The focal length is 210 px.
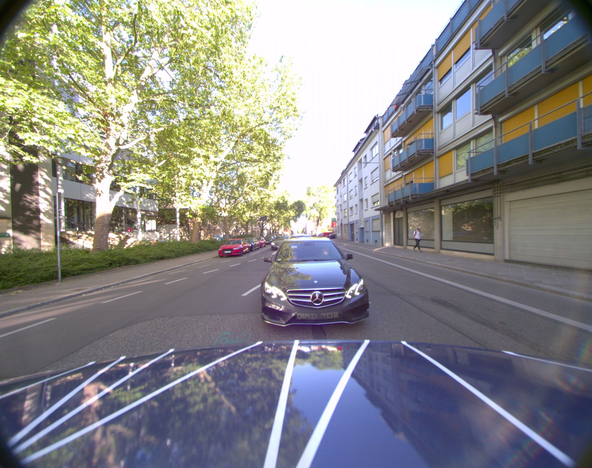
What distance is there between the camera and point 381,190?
846 inches

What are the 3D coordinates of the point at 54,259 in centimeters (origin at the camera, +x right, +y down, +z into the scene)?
(-1001, 94, 858)

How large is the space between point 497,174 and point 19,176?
966 inches

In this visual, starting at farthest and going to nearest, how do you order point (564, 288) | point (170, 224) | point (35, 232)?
1. point (170, 224)
2. point (35, 232)
3. point (564, 288)

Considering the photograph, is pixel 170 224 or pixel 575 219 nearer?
pixel 575 219

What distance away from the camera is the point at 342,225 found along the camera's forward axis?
1732 inches

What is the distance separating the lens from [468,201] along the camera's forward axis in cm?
1072

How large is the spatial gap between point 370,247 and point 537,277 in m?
14.9

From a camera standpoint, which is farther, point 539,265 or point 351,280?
point 539,265

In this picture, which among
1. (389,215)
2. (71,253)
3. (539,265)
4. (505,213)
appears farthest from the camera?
(389,215)

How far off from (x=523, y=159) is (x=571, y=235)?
114 inches

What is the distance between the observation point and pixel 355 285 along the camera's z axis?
3421mm

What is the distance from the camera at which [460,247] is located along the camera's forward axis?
11358mm

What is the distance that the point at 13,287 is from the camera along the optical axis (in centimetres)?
648

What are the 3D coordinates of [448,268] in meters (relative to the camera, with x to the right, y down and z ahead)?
(6.62, 1.40, 9.09)

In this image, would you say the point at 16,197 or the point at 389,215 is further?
the point at 389,215

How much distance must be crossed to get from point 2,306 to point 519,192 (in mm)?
17200

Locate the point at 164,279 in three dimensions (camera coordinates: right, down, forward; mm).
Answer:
(-5734, 1856, 8952)

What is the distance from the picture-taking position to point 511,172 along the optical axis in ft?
23.6

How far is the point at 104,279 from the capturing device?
8.66m

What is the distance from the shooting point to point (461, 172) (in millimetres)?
11199

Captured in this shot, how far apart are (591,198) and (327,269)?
858 centimetres

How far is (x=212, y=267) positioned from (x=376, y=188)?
62.0 ft
